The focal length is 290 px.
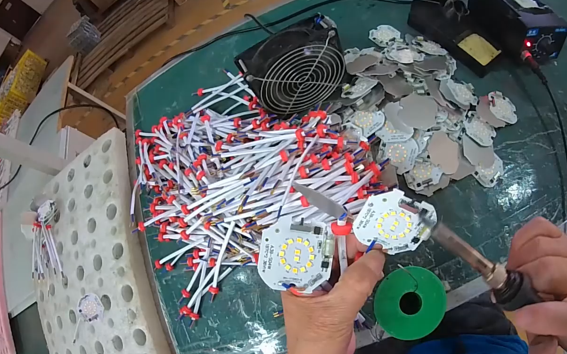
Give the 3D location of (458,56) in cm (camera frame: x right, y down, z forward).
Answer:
(26.4, -19.8, 36.0)

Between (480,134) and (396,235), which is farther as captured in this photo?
(480,134)

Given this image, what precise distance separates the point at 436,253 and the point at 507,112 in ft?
0.745

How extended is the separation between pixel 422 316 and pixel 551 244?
5.41 inches

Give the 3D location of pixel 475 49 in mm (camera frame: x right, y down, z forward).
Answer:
(282, -204, 335)

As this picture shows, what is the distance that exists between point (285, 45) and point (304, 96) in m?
0.083

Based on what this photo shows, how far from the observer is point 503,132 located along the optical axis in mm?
304

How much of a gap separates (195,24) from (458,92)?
6.557 ft

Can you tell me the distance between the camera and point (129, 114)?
546 mm

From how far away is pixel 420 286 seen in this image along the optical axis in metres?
0.227

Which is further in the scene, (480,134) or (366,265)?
(480,134)

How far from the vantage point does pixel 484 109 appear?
314mm

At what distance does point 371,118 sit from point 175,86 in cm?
37.7

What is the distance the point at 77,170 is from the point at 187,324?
393 mm

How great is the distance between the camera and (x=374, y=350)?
1.150ft

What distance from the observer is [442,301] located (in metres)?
0.215

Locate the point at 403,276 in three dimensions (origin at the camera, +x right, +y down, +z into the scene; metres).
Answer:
(0.110, 0.090, 0.238)

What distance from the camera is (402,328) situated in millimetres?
217

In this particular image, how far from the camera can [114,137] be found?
1.576ft

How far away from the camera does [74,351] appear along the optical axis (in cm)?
36.7
